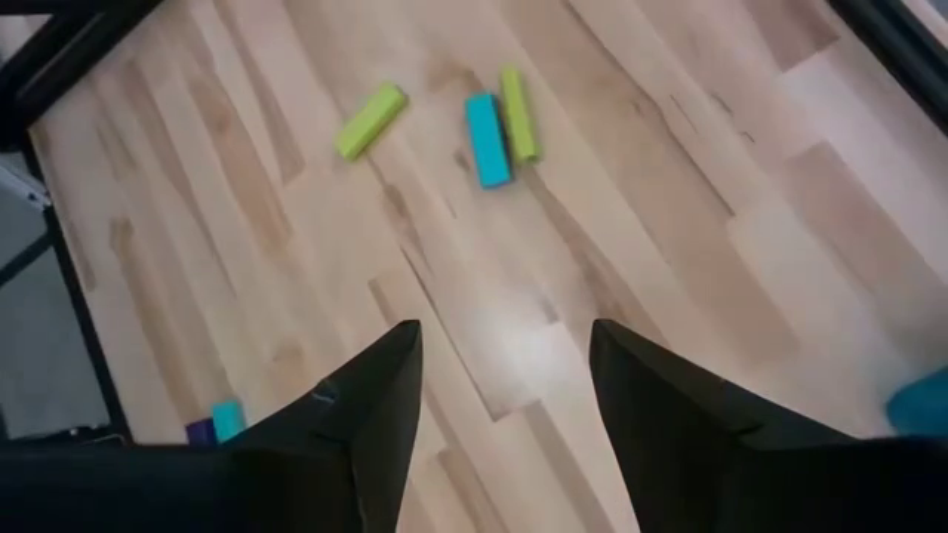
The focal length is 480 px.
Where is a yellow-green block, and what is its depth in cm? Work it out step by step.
Pixel: (371, 120)
Endpoints: (341, 152), (399, 89)
Apparent size = √((399 - 341)² + (152 - 89)²) = 86 px
Real size ≈ 7.6 cm
Depth = focal length × real size / apparent size = 480 × 7.6 / 86 = 42.4 cm
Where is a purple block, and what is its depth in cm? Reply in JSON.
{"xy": [202, 427], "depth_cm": 45.5}
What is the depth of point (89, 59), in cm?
55.7
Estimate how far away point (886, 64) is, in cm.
31.5
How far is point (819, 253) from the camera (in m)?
0.321
